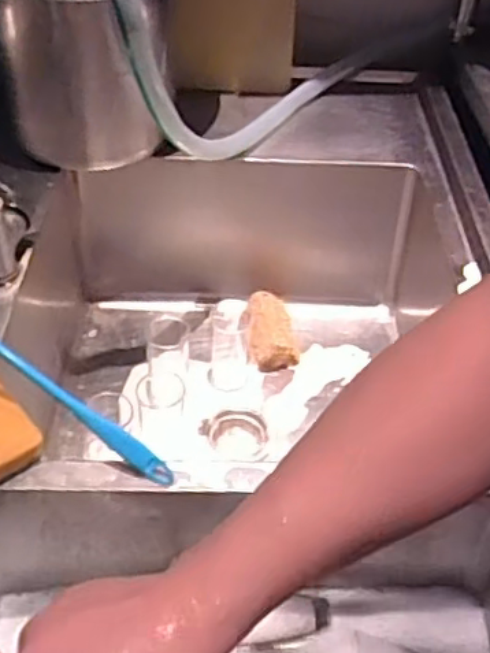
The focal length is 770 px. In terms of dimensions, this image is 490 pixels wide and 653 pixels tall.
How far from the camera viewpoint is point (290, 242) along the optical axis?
126.5 centimetres

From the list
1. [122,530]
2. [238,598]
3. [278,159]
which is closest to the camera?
[238,598]

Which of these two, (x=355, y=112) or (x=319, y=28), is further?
(x=319, y=28)

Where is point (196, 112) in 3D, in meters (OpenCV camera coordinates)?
(-0.084, -0.370, 1.307)

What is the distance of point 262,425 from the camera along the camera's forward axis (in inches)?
45.37

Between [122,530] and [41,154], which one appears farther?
[41,154]

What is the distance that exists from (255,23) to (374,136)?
360 mm

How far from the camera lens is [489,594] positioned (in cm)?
82.4

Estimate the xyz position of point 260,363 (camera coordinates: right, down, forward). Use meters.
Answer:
(0.024, 0.055, 1.177)

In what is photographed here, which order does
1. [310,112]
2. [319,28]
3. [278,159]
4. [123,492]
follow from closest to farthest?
1. [123,492]
2. [278,159]
3. [310,112]
4. [319,28]

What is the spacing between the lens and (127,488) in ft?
2.32

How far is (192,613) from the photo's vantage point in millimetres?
386

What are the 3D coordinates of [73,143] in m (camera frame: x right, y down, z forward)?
(-0.276, -0.295, 1.224)

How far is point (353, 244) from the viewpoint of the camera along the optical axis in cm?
126.9

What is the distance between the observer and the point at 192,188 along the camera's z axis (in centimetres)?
114.0

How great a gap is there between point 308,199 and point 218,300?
9.29 inches

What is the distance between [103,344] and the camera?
48.60 inches

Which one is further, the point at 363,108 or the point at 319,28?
the point at 319,28

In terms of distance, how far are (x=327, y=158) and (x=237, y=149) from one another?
5.62 inches

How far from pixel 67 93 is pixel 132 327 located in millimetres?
380

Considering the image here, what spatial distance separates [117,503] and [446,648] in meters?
0.37

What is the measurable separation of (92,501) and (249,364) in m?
0.52

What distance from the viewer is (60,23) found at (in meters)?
0.99
